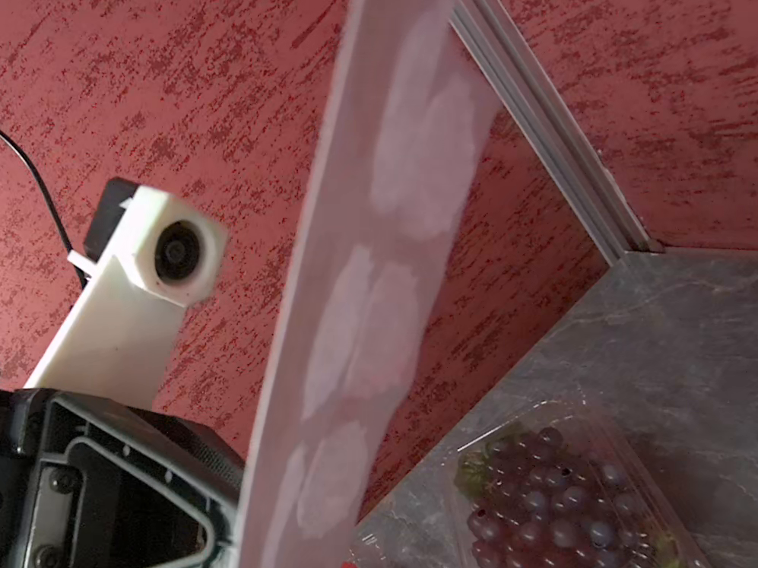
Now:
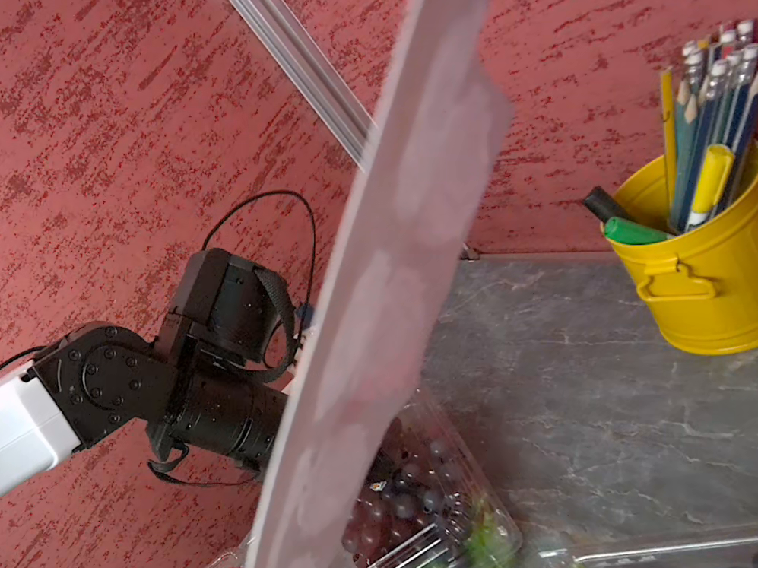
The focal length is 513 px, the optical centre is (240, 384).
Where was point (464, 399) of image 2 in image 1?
[638, 417]
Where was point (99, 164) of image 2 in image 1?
[242, 128]
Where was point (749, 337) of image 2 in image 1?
out of view
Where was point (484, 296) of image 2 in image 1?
[671, 298]
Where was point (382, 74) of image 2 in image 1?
[577, 29]
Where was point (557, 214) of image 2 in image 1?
out of view
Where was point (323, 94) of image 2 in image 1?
[496, 53]
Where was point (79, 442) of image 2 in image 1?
moved
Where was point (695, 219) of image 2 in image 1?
out of view
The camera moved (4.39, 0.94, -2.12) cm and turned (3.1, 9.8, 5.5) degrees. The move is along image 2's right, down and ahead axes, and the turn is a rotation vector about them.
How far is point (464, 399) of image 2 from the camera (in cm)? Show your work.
Same point in image 1: (638, 417)
Lens distortion: small
With the camera's turn undone = (638, 417) rotated by (-3.1, -9.8, -5.5) degrees = (516, 410)
Shift in x = 516 - 464 = 52 px
Pixels from centre = 516 - 240 = 276 px
Depth = (focal length × move right - pixels from centre × move ahead) / shift = (513 × 4.39 - 276 × (-2.12)) / 52 = (2252.07 - (-585.12)) / 52 = 2837.19 / 52 = 54.6 cm
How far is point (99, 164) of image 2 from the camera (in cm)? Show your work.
Same point in image 1: (242, 128)
Lens distortion: small, but non-square pixels can throw off triangulation
Estimated depth ≈ 58.5 cm
